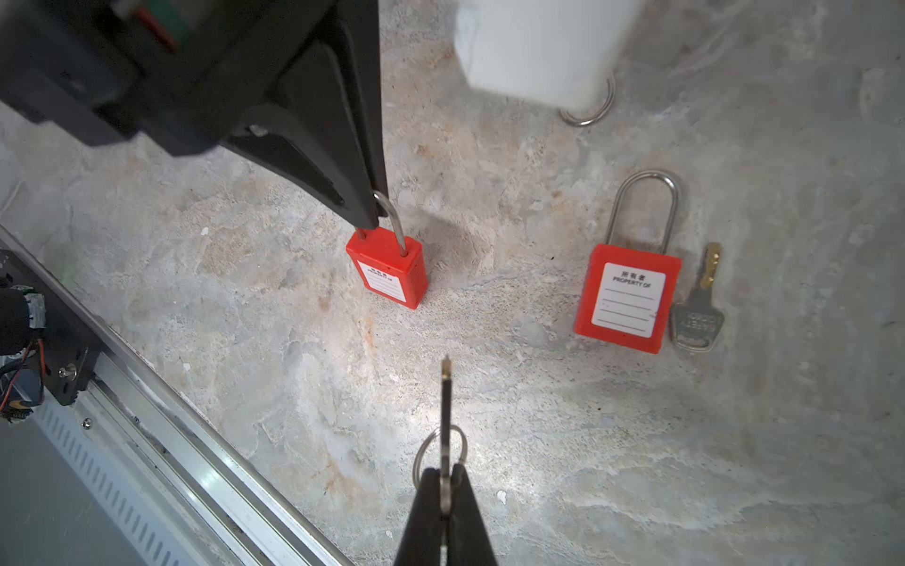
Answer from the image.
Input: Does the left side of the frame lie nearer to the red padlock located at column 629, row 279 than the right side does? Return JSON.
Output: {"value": "no"}
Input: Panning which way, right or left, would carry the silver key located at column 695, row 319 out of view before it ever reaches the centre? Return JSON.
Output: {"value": "left"}
